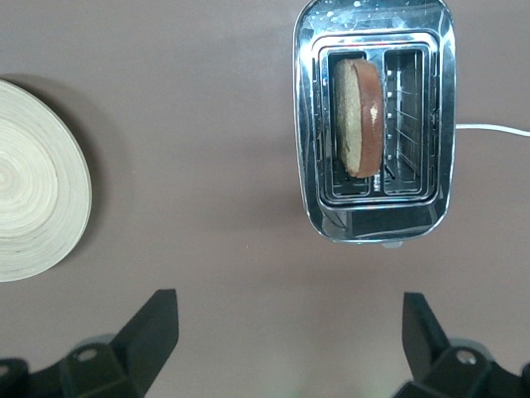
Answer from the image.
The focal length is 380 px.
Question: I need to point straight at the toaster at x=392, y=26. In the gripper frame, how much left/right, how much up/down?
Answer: 7.9 cm to the right; 15.9 cm up.

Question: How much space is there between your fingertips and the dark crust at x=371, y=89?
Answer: Roughly 19.6 cm.

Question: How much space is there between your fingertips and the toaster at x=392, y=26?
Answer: Roughly 26.8 cm.

